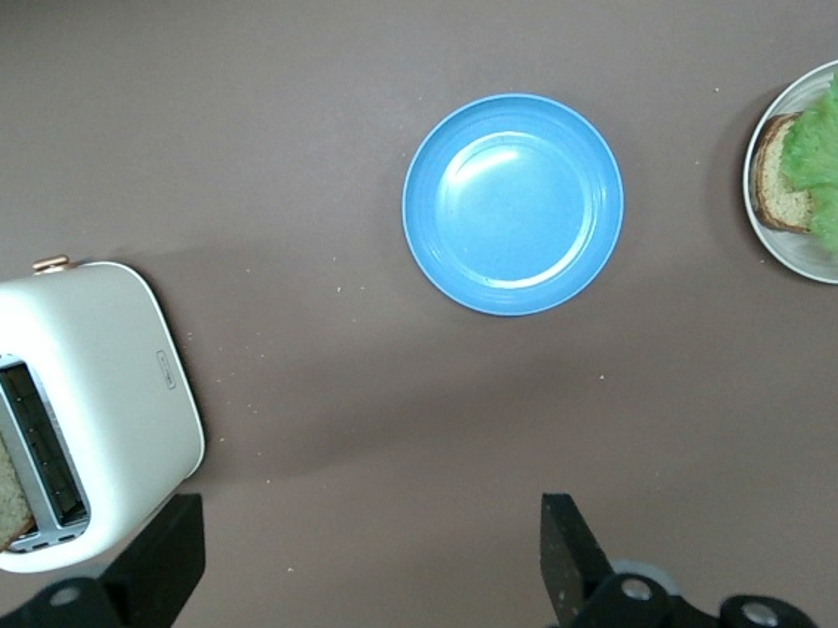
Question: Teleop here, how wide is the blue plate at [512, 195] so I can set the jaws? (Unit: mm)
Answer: 199

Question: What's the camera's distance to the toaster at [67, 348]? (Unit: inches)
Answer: 16.5

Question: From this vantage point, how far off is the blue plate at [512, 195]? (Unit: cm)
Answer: 53.2

